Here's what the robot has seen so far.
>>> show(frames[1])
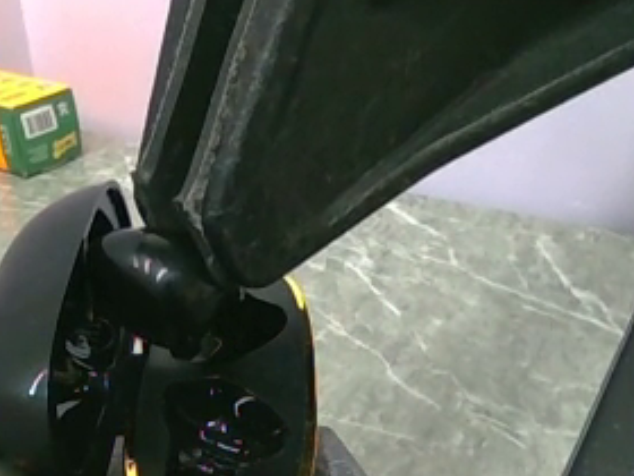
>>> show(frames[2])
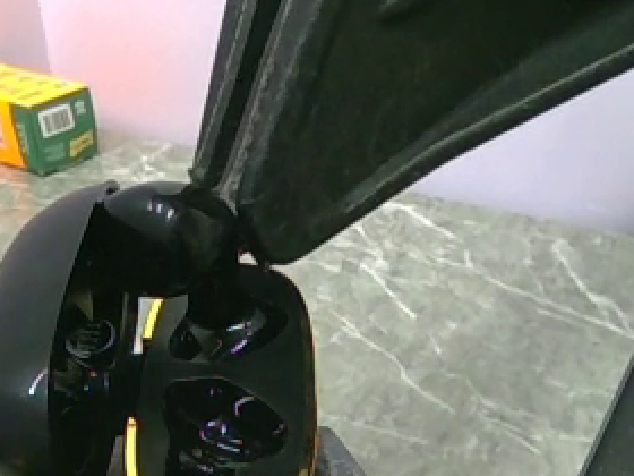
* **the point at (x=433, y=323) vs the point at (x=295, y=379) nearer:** the point at (x=295, y=379)
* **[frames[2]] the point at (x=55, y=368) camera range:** 90 mm
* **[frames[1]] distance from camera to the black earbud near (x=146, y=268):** 107 mm
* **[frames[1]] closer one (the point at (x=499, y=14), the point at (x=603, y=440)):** the point at (x=499, y=14)
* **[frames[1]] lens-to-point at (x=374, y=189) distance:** 109 mm
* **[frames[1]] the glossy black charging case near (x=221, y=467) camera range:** 104 mm
